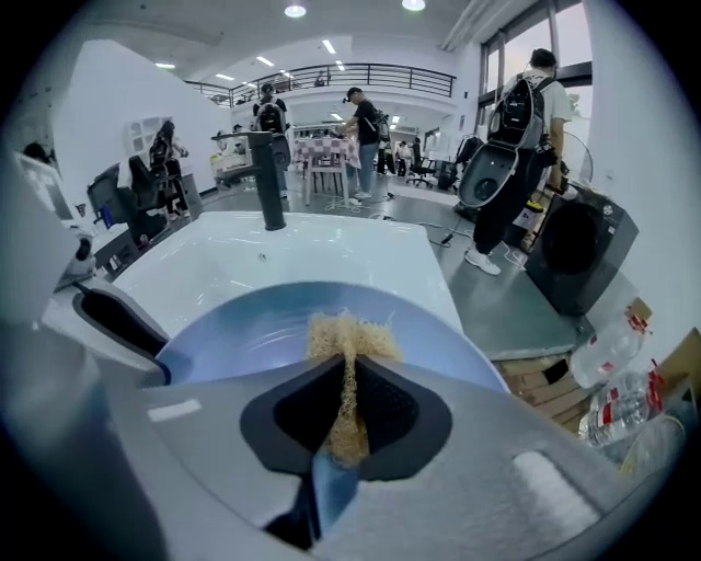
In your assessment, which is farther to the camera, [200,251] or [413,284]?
[200,251]

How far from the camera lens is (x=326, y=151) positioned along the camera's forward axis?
1428mm

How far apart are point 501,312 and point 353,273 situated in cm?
91.5

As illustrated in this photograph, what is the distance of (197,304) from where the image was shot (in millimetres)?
168

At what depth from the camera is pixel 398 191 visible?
2107 millimetres

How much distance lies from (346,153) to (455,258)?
53.97 inches

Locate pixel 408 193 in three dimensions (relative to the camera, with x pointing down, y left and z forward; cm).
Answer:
(-111.7, -79.2, 206.0)

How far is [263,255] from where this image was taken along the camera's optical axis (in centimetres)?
23.8

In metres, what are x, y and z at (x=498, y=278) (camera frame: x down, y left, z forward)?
(0.023, -0.944, 0.843)

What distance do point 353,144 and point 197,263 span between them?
1.67 metres

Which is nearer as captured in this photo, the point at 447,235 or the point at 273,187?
the point at 273,187

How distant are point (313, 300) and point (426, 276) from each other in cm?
13.2

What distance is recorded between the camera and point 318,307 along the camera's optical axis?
0.439 ft

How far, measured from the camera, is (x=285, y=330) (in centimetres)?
12.3

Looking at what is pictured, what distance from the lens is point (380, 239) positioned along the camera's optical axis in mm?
243

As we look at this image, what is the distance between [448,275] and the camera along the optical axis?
0.90 m

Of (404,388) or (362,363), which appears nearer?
(404,388)

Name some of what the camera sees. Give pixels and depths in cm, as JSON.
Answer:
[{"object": "sponge", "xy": [348, 328], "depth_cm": 11.6}, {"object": "plate", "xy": [246, 328], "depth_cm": 11.5}, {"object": "black tap", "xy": [269, 181], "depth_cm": 25.1}, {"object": "sink", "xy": [218, 258], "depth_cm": 24.0}]
